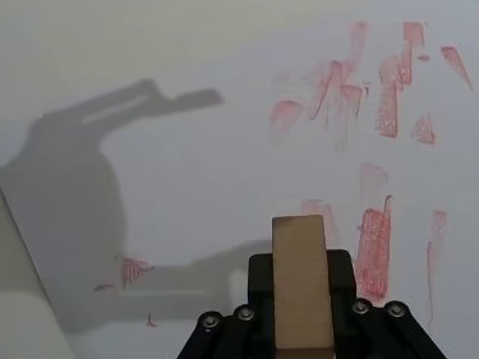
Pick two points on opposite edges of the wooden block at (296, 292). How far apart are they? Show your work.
Real size: about 1.6 cm
Opposite edges: (274, 294), (329, 291)
Apparent size = sqrt((329 - 274)^2 + (294 - 291)^2) = 55 px
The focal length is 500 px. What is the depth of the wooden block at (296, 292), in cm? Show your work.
Depth = focal length * real size / apparent size = 500 * 1.6 / 55 = 14.5 cm
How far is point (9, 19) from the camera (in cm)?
26.1
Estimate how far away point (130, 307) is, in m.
0.178
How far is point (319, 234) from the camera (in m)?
0.163
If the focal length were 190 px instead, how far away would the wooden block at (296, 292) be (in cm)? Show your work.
Depth = focal length * real size / apparent size = 190 * 1.6 / 55 = 5.5 cm
